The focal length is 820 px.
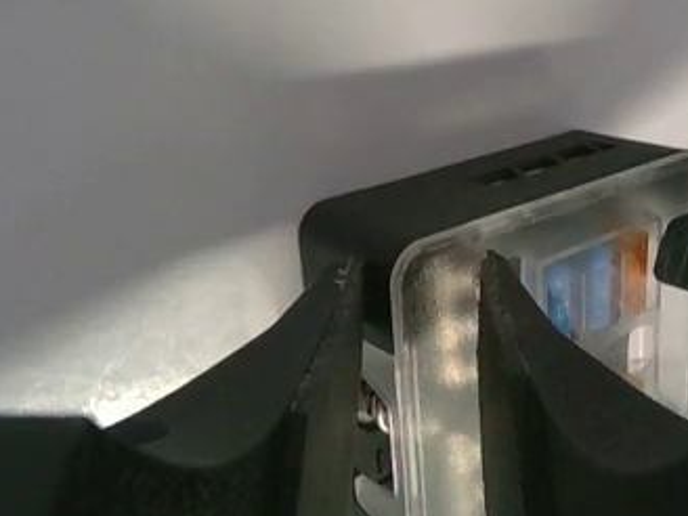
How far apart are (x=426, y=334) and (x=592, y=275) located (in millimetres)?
42

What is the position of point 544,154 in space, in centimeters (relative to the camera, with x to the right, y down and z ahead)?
(4.5, -2.3, 17.9)

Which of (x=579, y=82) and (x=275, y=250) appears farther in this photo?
(x=579, y=82)

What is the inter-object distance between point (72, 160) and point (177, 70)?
2.3 centimetres

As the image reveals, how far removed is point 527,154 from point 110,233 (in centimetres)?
9.1

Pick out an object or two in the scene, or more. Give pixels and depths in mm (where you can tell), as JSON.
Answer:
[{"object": "clear lid", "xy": [449, 397]}, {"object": "fuse box", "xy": [449, 198], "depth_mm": 159}]

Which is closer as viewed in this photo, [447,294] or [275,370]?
[275,370]

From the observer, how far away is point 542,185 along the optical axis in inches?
6.33

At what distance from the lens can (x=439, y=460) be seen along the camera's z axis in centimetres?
15.6

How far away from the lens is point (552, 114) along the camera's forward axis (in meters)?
0.192

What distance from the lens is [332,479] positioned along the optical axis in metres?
0.109

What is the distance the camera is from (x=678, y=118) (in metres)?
0.219

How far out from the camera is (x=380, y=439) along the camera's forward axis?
6.21 inches

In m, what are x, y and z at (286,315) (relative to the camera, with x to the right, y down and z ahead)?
(-0.008, 0.008, 0.115)

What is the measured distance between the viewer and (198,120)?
145 millimetres

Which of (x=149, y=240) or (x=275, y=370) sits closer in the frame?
(x=275, y=370)

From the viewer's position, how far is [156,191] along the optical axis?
145 millimetres
